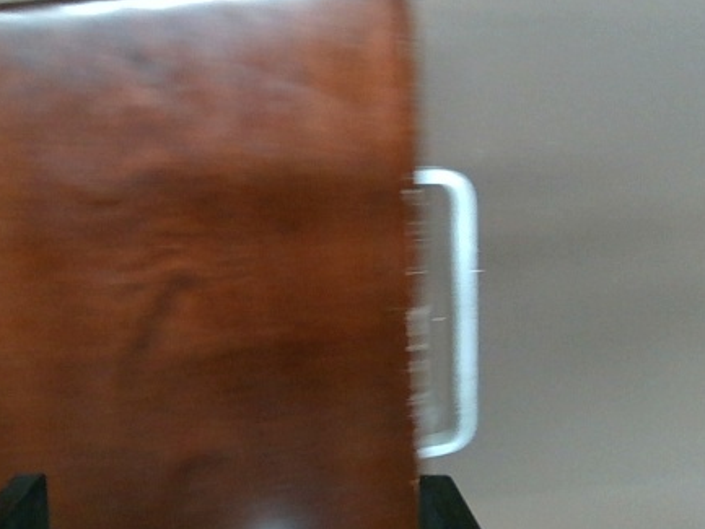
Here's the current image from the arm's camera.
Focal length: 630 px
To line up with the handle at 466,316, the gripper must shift right.
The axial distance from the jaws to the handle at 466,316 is 13.4 inches.
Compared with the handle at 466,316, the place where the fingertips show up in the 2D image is lower.
